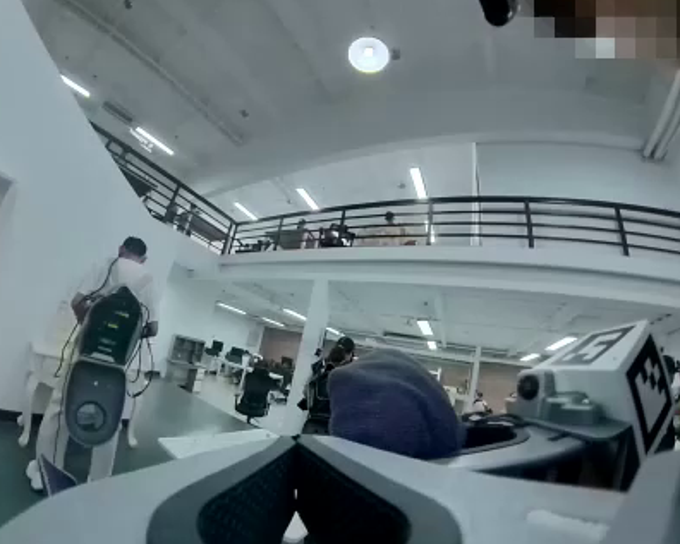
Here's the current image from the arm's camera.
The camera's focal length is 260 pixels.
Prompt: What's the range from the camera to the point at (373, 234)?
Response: 420 centimetres

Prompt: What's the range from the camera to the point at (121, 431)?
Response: 174 centimetres

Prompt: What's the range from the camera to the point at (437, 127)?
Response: 454 centimetres

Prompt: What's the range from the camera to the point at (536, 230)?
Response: 328 centimetres

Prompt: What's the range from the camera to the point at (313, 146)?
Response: 562 centimetres

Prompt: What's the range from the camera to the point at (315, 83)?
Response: 469 centimetres

